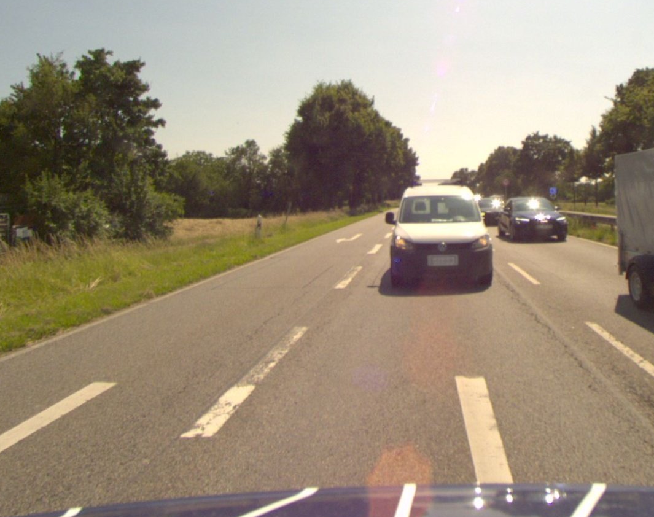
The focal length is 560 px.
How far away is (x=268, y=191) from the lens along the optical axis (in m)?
81.4

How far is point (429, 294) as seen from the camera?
9484 millimetres

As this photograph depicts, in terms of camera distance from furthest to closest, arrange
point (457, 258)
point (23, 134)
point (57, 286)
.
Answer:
point (23, 134)
point (57, 286)
point (457, 258)

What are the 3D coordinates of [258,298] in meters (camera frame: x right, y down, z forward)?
(-1.07, 0.65, 9.93)

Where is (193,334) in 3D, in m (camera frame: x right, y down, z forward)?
(-1.61, 0.93, 7.59)

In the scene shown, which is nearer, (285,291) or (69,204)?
(285,291)

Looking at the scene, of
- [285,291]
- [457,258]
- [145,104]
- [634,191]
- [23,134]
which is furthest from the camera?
[145,104]

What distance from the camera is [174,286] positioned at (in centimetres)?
1155

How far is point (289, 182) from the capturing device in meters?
77.3

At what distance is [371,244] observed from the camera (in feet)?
64.4

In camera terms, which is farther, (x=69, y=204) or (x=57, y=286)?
(x=69, y=204)

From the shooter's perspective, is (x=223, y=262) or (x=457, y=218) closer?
(x=457, y=218)

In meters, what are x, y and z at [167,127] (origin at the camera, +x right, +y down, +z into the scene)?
(-8.74, -7.56, 32.96)

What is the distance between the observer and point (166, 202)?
101ft

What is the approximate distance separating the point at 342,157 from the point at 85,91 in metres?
26.7

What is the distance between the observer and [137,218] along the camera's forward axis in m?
28.6

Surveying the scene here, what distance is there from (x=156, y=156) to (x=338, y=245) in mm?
17690

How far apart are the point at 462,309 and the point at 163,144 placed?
28236 mm

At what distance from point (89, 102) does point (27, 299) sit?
819 inches

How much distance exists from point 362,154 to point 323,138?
166 inches

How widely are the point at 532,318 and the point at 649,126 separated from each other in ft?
124

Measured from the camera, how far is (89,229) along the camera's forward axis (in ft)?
81.8

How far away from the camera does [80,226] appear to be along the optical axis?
24.1m
